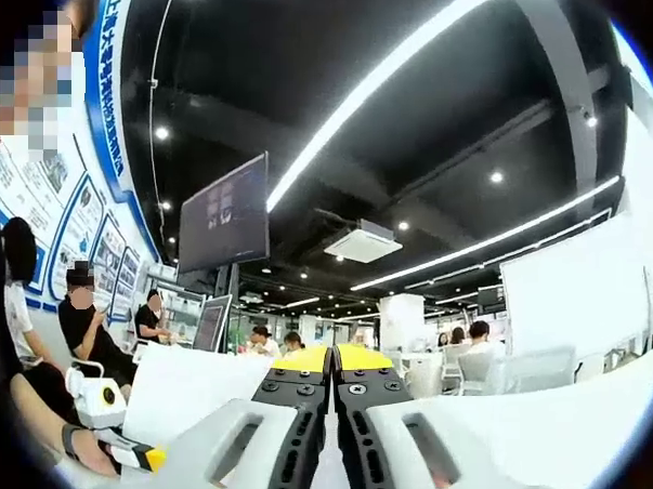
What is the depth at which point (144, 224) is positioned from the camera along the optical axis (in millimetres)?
3173

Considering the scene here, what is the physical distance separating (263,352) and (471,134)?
13.876 ft

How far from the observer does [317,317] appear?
5.088m

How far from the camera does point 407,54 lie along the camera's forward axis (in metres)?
1.020

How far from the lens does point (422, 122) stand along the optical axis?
2.061 m

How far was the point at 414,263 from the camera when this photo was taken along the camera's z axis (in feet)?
15.408

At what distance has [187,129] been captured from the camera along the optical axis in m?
2.126

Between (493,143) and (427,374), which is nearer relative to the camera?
(493,143)

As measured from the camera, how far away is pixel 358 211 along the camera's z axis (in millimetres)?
3415

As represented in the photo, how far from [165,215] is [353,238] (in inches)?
142.67

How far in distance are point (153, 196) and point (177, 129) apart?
1591 mm

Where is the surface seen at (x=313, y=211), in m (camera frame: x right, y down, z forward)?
(-0.199, -0.505, 3.463)

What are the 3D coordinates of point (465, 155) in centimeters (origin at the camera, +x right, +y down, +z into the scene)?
(163.6, -106.2, 219.0)

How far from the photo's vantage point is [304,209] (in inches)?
135.80

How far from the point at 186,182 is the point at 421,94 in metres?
3.345

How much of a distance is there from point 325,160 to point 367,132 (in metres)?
0.634

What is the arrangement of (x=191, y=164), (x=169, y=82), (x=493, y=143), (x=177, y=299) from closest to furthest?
(x=169, y=82) → (x=493, y=143) → (x=191, y=164) → (x=177, y=299)

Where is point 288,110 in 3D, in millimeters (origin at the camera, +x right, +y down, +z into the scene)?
(-403, -1395, 2067)

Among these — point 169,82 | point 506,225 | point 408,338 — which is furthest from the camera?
point 408,338

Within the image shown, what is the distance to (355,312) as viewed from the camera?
5.018 meters

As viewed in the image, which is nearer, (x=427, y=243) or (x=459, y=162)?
(x=459, y=162)

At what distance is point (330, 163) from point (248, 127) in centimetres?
109.4

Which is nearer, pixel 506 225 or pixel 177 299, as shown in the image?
pixel 506 225
